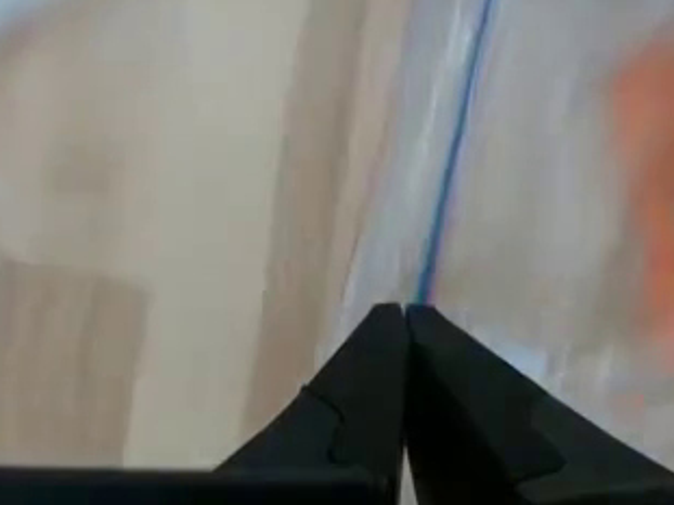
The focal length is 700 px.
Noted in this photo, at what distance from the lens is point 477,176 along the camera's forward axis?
16.5 centimetres

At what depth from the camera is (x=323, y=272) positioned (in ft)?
0.552

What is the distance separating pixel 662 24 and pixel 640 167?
0.111 feet

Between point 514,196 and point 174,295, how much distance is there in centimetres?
8.5

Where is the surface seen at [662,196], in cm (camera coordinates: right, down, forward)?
(7.5, -1.3, 16.0)

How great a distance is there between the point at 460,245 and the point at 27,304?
0.108 metres

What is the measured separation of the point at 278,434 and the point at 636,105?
131 millimetres

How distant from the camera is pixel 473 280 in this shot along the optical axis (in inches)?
6.49

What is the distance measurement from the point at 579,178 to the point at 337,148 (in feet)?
0.188

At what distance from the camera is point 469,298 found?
165mm

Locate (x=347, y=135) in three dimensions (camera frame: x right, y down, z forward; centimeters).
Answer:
(0.3, -2.8, 16.8)

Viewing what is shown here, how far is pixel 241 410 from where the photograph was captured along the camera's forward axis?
0.559ft

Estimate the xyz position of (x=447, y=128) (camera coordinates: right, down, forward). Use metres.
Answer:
(0.026, -0.029, 0.165)

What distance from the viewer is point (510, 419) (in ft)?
0.226

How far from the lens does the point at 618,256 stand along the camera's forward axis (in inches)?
6.36

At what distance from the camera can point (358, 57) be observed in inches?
6.59

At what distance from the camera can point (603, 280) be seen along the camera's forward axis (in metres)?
0.162
